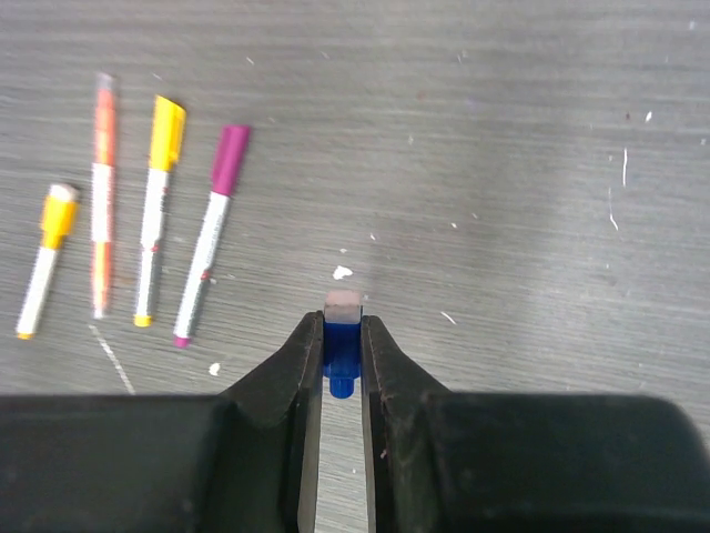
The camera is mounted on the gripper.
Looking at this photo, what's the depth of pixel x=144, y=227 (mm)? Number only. 267
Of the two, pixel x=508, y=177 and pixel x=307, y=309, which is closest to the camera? pixel x=508, y=177
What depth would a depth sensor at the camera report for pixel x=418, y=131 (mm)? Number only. 231
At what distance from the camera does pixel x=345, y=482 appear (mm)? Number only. 269
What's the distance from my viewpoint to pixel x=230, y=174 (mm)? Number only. 249
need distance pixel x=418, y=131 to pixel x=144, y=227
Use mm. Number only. 173
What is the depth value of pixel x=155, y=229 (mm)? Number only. 267
